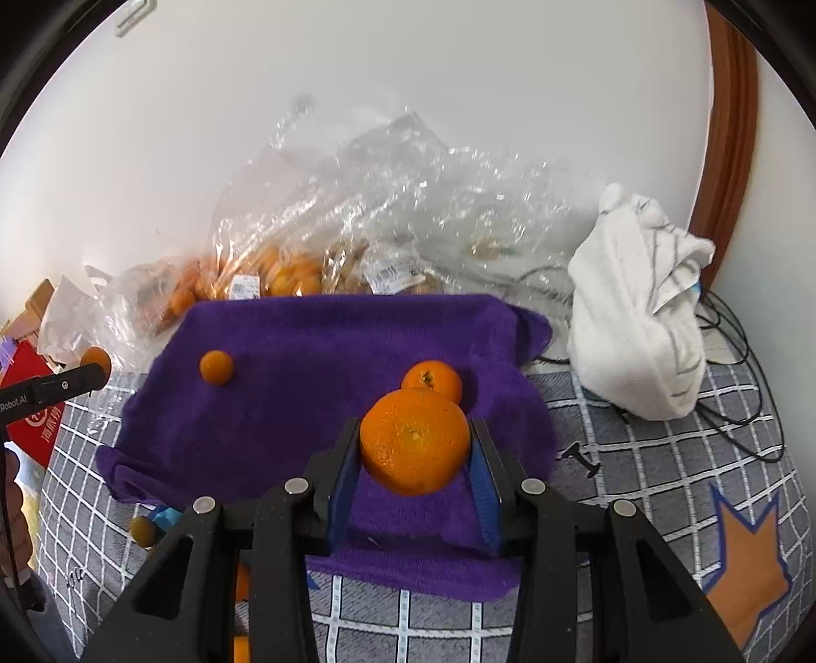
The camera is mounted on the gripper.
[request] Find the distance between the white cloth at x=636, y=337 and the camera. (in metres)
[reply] Roughly 0.177 m.
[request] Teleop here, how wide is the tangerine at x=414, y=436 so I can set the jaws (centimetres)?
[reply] Roughly 3.7 cm.
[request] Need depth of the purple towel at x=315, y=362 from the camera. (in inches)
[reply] Roughly 10.6 in.
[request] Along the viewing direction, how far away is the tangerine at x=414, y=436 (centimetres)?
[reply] Roughly 10.0 cm.
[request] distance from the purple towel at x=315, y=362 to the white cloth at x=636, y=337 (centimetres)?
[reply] Roughly 25.8 cm.
